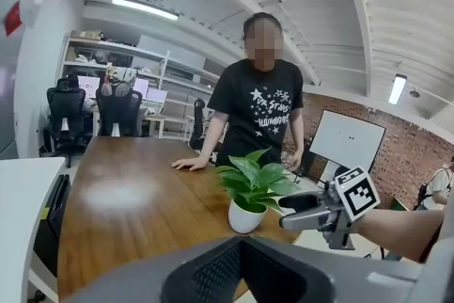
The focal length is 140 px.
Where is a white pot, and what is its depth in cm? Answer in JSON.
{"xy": [242, 221], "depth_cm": 33.8}
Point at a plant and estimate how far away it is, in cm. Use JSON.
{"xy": [259, 184], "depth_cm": 32.6}
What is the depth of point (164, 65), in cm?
219.7
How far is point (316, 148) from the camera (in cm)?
253.0
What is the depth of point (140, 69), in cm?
209.4
